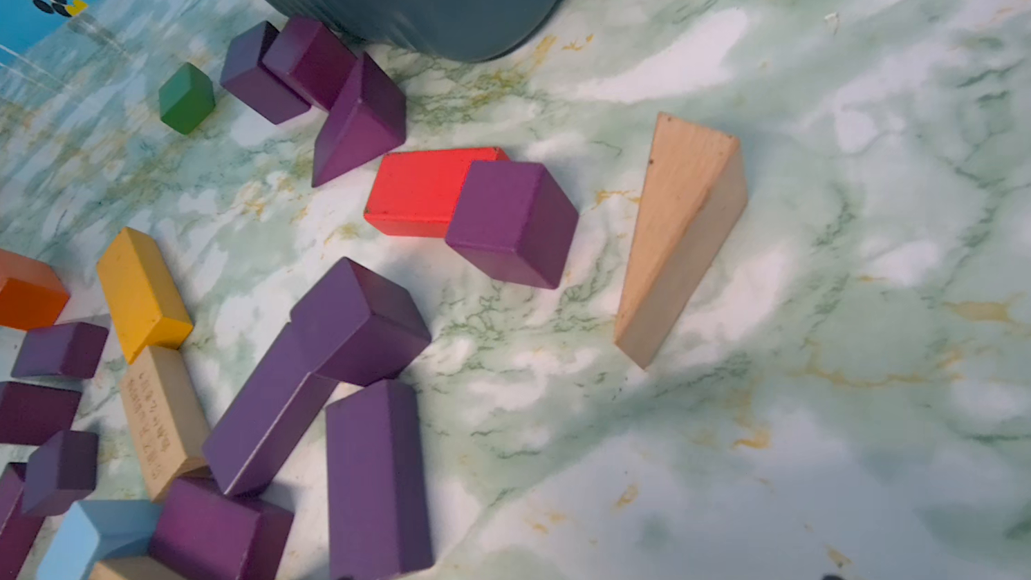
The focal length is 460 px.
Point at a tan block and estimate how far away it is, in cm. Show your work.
Location: (164, 413)
Edges: (130, 430), (202, 409)
Size in the image = √((202 − 130)² + (430 − 409)²) = 75 px
Actual size ≈ 3.2 cm
Depth = focal length × actual size ÷ size in the image = 460 × 3.2 ÷ 75 = 19.6 cm
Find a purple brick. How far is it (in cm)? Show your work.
Location: (514, 217)
Edges: (457, 204), (573, 238)
Size in the image = √((573 − 457)² + (238 − 204)²) = 121 px
Actual size ≈ 4.0 cm
Depth = focal length × actual size ÷ size in the image = 460 × 4.0 ÷ 121 = 15.2 cm
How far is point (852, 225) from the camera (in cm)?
13.2
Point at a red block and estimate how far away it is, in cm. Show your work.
Location: (418, 182)
Edges: (434, 150), (438, 237)
Size in the image = √((438 − 434)² + (237 − 150)²) = 87 px
Actual size ≈ 3.2 cm
Depth = focal length × actual size ÷ size in the image = 460 × 3.2 ÷ 87 = 16.9 cm
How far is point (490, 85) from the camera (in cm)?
20.4
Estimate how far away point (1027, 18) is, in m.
0.13
